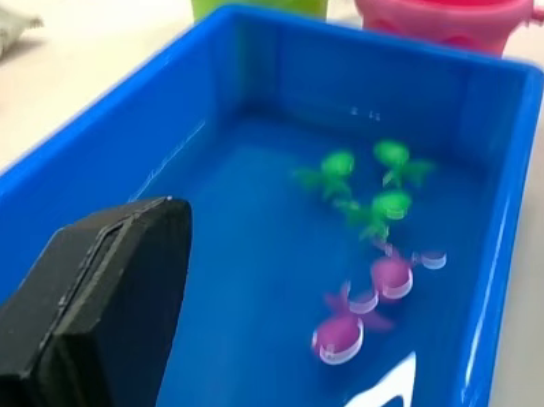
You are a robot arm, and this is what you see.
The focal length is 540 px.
Of the spot at pixel (x=22, y=51) and the spot at pixel (x=357, y=208), which is a longer way from the camera? Reply in plain English.
=> Comparing the spot at pixel (x=22, y=51) with the spot at pixel (x=357, y=208), the object at greater depth is the spot at pixel (x=22, y=51).
So how far away from us is the spot at pixel (x=405, y=131) in this picture? Reply in plain English.
=> The distance between the camera and the spot at pixel (x=405, y=131) comes out to 32 centimeters.
At what distance from the camera does the spot at pixel (x=335, y=265) appear? Reply in plain English.
=> In camera coordinates, the spot at pixel (x=335, y=265) has a depth of 27 centimeters.
